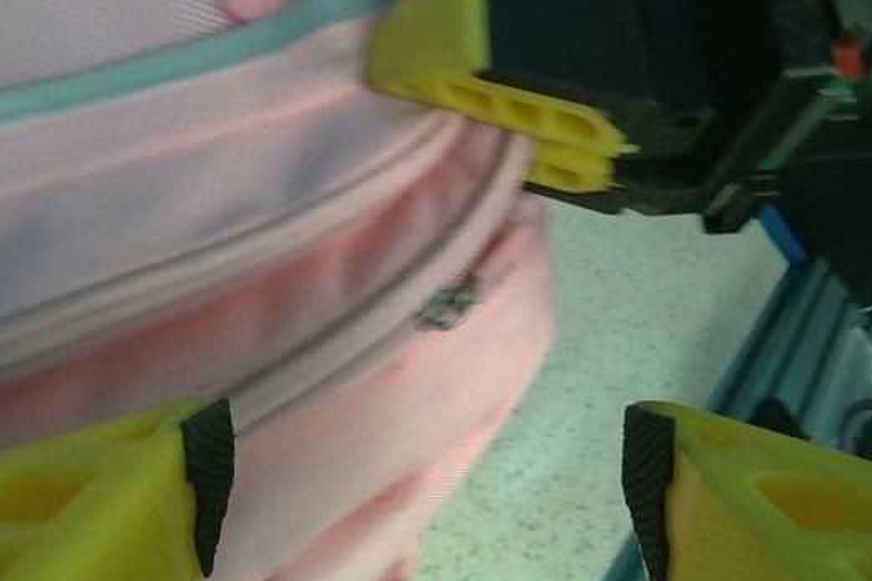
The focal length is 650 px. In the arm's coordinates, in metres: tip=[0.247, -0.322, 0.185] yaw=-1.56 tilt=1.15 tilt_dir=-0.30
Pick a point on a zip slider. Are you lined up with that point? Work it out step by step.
Zip slider: at (451, 305)
Going straight down, the gripper lands at: (277, 484)
Gap right in the image ~ 0.028 m
Gap up in the image ~ 0.039 m
Image right, in the arm's axes = (cos(yaw), sin(yaw)) = (cos(-1.56), sin(-1.56)) = (0.011, -1.000)
Image up, in the arm's axes = (-sin(yaw), cos(yaw)) = (1.000, 0.011)
Move = gap right * image right + gap up * image up = 0.028 * (0.011, -1.000) + 0.039 * (1.000, 0.011) = (0.039, -0.028) m
Target = tip + move = (0.247, -0.322) + (0.039, -0.028) = (0.286, -0.350) m
Length of the move = sqrt(0.039**2 + (-0.028)**2) = 0.048 m
Lined up (within 0.02 m)? 0.048 >= 0.02, so no
